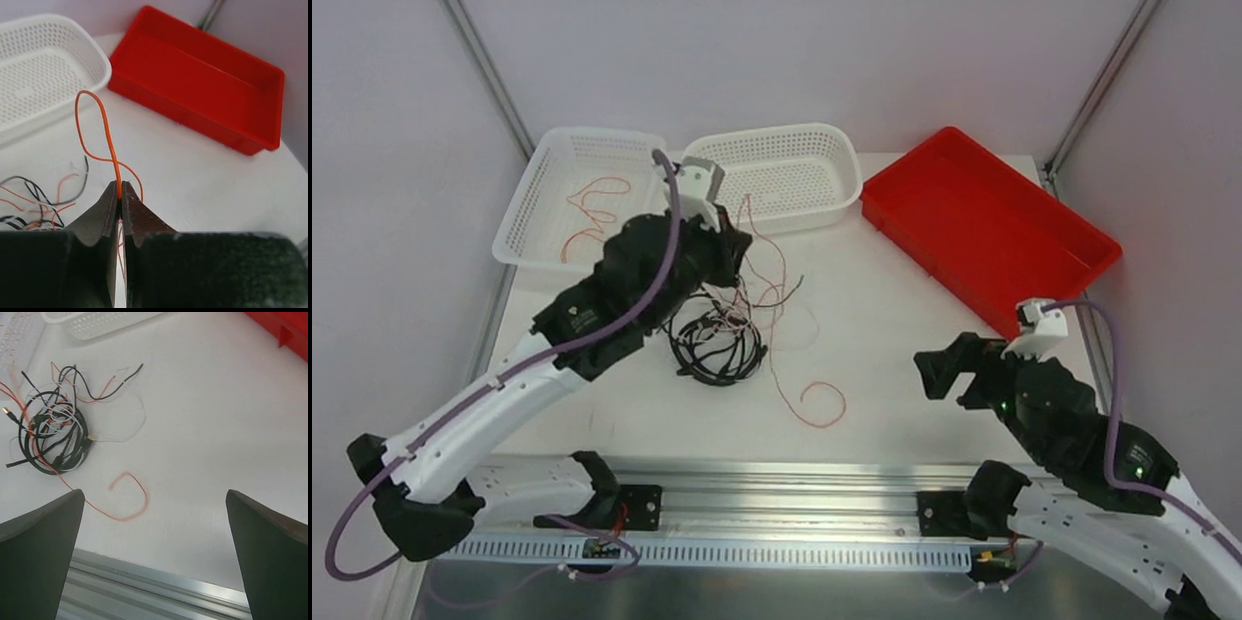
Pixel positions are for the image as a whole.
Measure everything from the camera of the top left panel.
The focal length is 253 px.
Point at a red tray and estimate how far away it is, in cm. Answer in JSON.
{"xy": [199, 83], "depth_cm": 70.6}
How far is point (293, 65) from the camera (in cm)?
67.5
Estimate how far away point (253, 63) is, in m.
0.70
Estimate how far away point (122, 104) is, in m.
0.61
